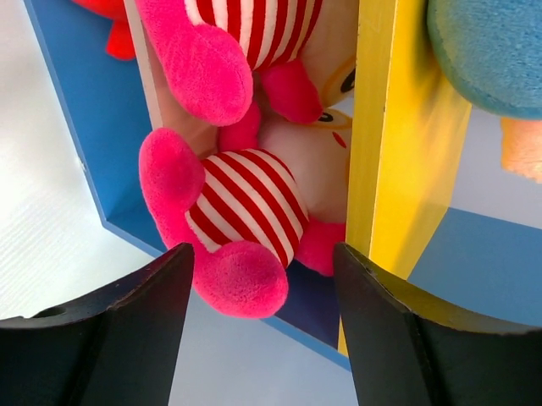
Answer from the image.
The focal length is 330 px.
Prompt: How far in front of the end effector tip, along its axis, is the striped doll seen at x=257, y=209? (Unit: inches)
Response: 1.4 in.

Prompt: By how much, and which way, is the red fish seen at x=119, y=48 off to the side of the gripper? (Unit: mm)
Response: 124 mm left, roughly.

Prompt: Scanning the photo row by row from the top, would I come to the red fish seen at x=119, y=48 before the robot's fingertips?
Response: Yes.

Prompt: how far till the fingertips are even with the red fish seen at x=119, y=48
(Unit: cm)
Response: The red fish seen at x=119, y=48 is 20.2 cm ahead.

